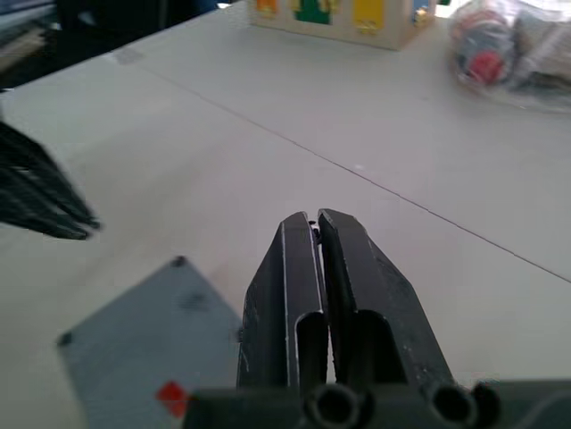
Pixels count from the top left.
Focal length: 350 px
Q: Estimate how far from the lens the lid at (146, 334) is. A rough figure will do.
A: Approximately 16 centimeters.
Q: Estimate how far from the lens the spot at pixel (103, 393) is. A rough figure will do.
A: Approximately 15 centimeters.
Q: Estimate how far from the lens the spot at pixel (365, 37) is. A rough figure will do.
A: Approximately 53 centimeters.
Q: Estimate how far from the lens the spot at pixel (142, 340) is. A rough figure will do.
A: Approximately 16 centimeters.
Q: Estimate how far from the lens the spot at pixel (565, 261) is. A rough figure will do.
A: Approximately 23 centimeters.
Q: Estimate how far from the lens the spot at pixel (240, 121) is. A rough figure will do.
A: Approximately 43 centimeters.
